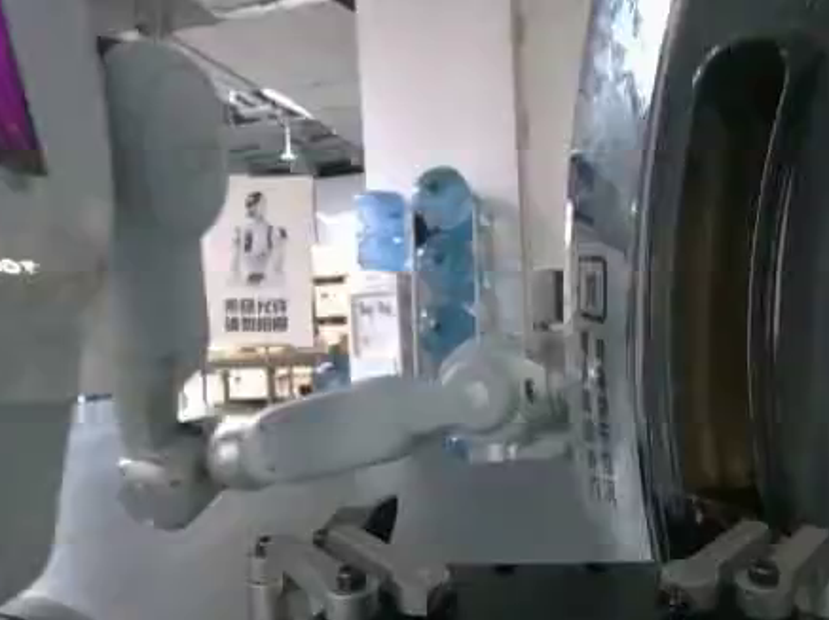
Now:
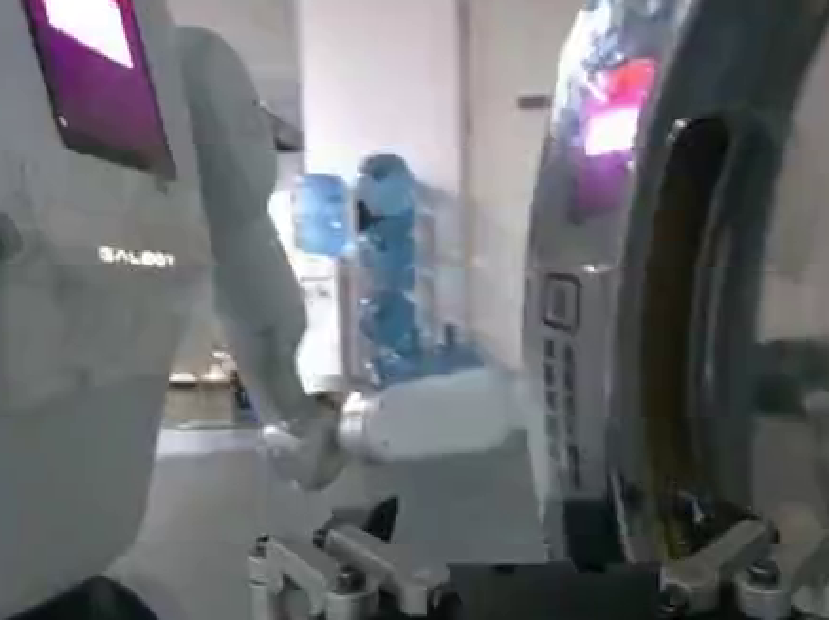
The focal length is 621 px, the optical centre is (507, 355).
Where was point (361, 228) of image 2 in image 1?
[419, 242]
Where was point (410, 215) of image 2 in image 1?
[468, 227]
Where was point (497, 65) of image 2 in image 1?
[552, 72]
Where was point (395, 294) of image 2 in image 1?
[454, 307]
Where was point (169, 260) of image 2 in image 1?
[28, 267]
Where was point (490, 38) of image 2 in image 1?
[543, 46]
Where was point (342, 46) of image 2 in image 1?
[398, 64]
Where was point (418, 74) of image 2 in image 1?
[472, 87]
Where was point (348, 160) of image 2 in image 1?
[405, 177]
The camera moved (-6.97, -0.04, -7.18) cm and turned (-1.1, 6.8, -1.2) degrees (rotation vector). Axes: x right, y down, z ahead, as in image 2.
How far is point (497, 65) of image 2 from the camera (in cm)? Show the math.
In image 1: (552, 72)
Lens distortion: small
With the camera's turn undone = (552, 72) rotated by (1.1, -6.8, 1.2) degrees = (484, 58)
Shift in x = 484 − 497 = -13 px
Pixels from centre = 484 − 507 = -23 px
Depth = (focal length × move right − pixels from centre × move ahead) ÷ shift = (621 × (-6.97) − (-23) × (-7.18)) ÷ (-13) = (-4328.37 − 165.14) ÷ (-13) = -4493.51 ÷ (-13) = 345.7 cm
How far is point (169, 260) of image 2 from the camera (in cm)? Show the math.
In image 1: (28, 267)
Lens distortion: small
With the camera's turn undone = (28, 267) rotated by (1.1, -6.8, 1.2) degrees = (-102, 233)
Shift in x = -102 − 169 = -271 px
Pixels from centre = -102 − 507 = -609 px
Depth = (focal length × move right − pixels from centre × move ahead) ÷ shift = (621 × (-6.97) − (-609) × (-7.18)) ÷ (-271) = (-4328.37 − 4372.62) ÷ (-271) = -8700.99 ÷ (-271) = 32.1 cm
